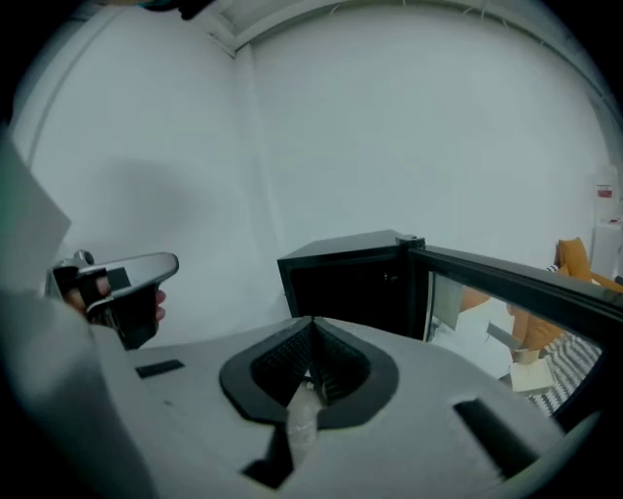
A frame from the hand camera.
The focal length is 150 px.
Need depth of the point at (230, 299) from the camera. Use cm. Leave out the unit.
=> 58.5
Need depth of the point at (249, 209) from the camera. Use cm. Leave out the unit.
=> 76.8
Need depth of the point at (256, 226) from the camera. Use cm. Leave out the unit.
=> 77.8
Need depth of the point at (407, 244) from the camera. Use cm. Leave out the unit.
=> 29.1
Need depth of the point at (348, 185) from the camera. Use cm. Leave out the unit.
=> 63.8
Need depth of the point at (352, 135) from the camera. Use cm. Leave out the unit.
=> 58.8
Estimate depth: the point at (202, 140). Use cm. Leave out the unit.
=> 51.4
